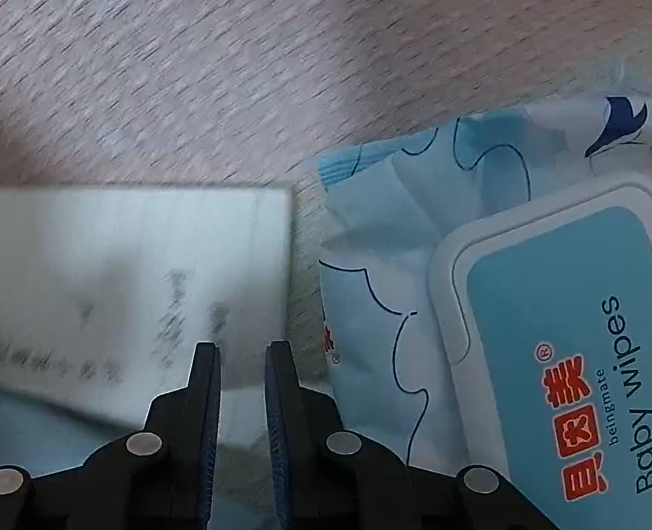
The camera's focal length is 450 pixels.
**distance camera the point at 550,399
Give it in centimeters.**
Close to 9.7 centimeters.

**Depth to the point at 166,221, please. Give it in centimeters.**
About 13.2 centimeters.

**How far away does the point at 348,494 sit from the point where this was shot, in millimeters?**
Roughly 71 millimeters.

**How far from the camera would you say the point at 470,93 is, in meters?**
Roughly 0.136 meters.

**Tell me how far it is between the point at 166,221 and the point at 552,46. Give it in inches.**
roughly 5.7 inches

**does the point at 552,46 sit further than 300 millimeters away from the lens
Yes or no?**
no

